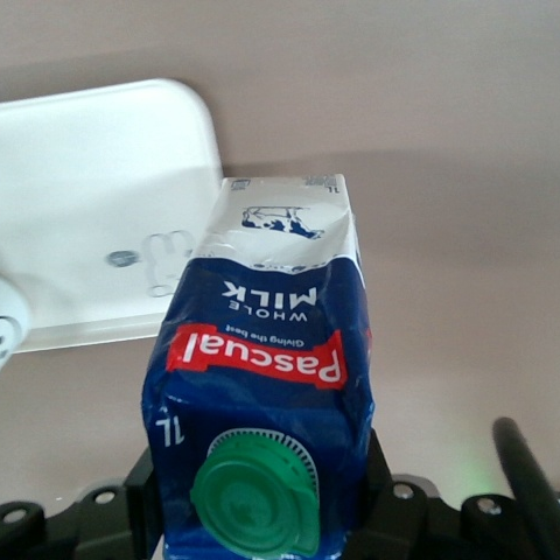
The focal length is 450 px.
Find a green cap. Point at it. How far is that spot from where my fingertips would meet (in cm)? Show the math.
Where the fingertips would meet: at (265, 446), depth ≈ 16.4 cm
Green cap: at (256, 492), depth ≈ 11.9 cm
Forward = object depth - fingertip depth = 11.9 - 16.4 = -4.5 cm
Right of the fingertips ≈ 0.0 cm
Down from the fingertips ≈ -0.4 cm
Distance = √(forward² + right² + down²) = √((-4.5)² + 0.0² + (-0.4)²) = 4.5 cm
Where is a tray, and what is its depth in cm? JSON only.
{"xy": [60, 162], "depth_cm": 35.6}
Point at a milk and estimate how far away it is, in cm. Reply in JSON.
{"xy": [263, 384], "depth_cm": 13.3}
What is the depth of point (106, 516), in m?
0.104
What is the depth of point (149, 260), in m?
0.400
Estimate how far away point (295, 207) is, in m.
0.239
